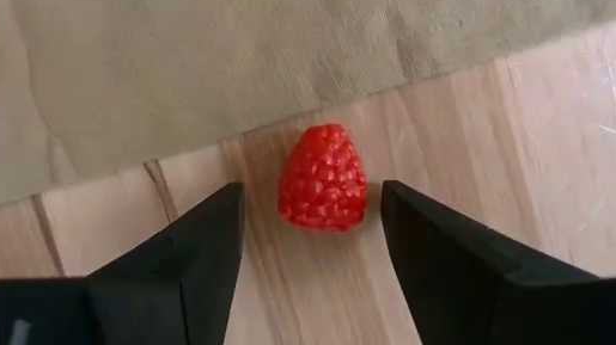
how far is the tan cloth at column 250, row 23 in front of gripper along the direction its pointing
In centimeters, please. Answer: Roughly 2.2 cm.
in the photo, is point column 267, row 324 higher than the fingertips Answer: No.
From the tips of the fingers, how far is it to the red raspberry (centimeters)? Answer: Roughly 1.3 cm.
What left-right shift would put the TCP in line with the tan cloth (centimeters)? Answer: Left: 1.9 cm.
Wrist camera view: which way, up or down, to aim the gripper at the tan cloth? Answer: Up.
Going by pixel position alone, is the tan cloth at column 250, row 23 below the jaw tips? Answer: No.
